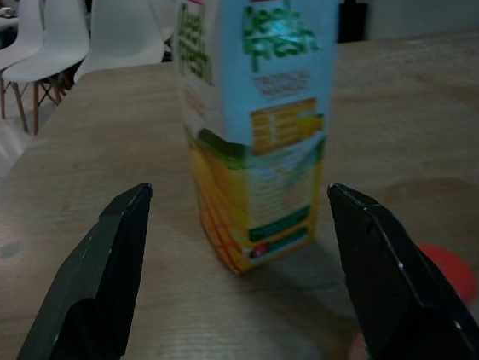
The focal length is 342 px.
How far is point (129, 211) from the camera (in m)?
0.087
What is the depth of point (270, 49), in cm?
16.4
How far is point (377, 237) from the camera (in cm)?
8.0
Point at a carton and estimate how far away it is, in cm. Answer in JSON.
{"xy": [259, 103], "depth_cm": 17.6}
